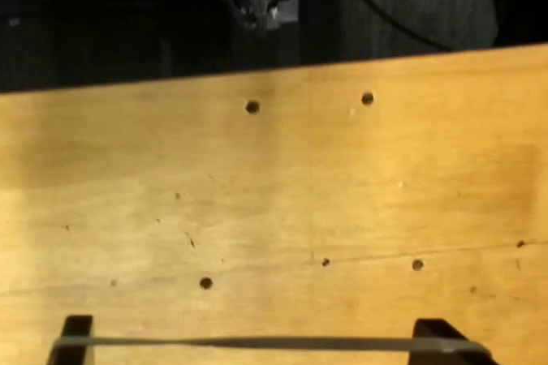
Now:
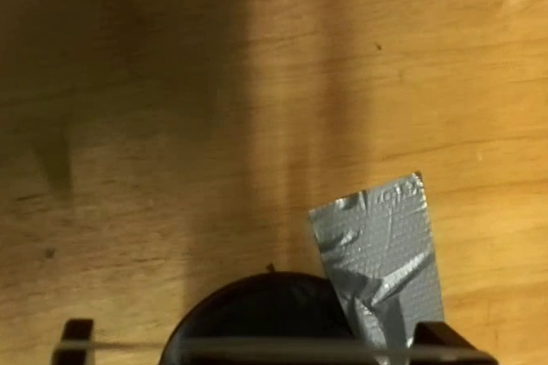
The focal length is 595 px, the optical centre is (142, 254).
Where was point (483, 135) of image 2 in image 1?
out of view
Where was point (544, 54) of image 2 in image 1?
hidden
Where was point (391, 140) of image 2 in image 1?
out of view
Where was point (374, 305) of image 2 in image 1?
out of view
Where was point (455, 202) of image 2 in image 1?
out of view
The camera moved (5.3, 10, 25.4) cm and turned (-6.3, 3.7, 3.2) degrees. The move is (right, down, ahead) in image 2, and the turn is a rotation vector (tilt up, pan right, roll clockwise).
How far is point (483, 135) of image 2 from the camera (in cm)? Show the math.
In image 1: out of view, so can't triangulate
Depth by eye ≈ 24.7 cm
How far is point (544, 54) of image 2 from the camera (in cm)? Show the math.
In image 1: hidden, so can't triangulate
Depth by eye ≈ 23.8 cm
